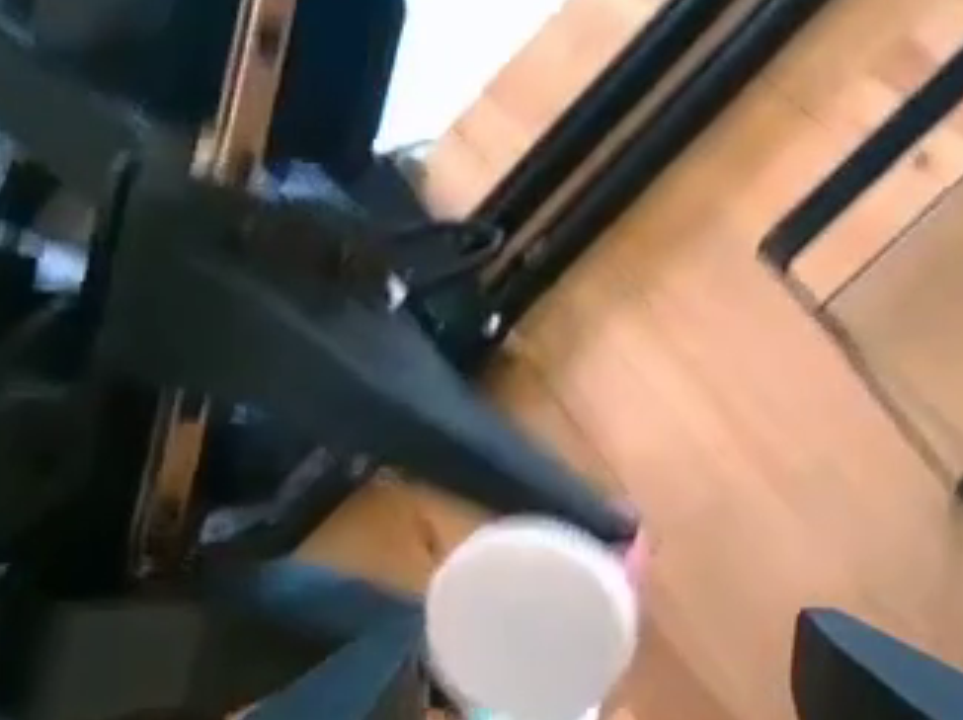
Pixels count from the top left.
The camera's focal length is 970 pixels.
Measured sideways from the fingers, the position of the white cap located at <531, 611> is one centimetre left.
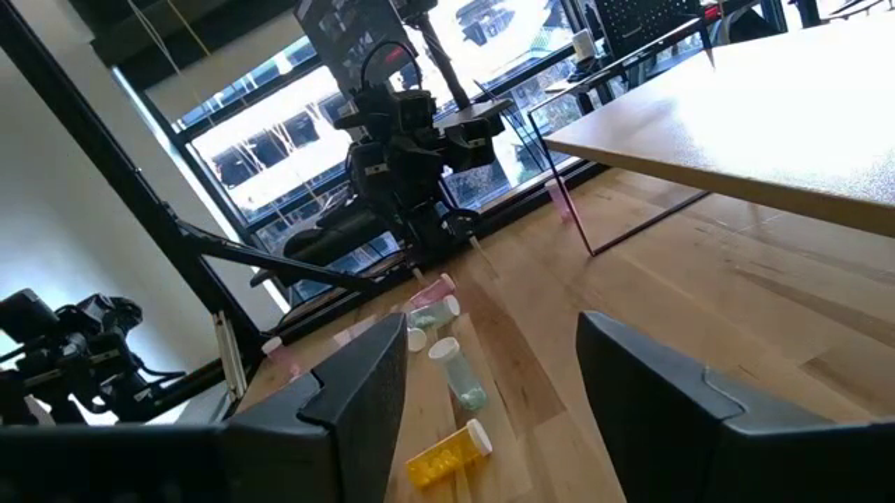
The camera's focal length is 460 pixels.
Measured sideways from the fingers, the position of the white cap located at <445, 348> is two centimetres left.
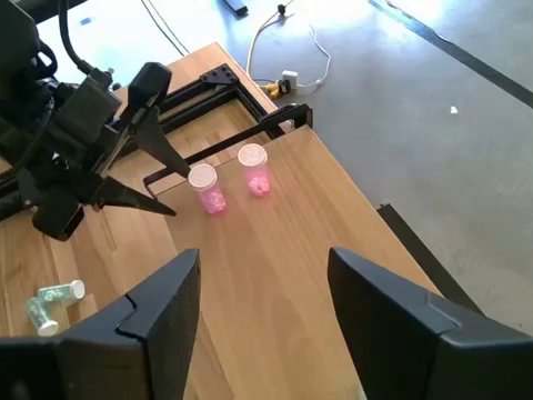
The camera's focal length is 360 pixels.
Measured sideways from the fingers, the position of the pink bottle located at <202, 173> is four centimetres left.
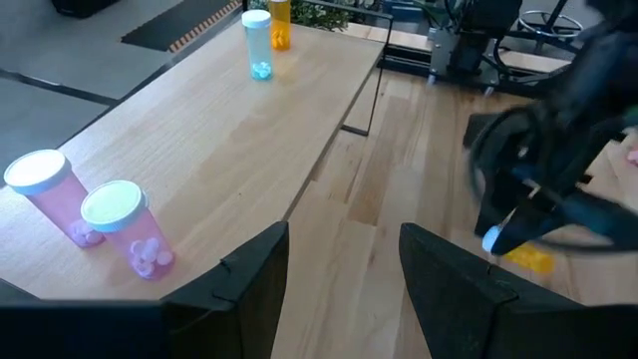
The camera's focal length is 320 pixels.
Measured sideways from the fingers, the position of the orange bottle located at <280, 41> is six centimetres left.
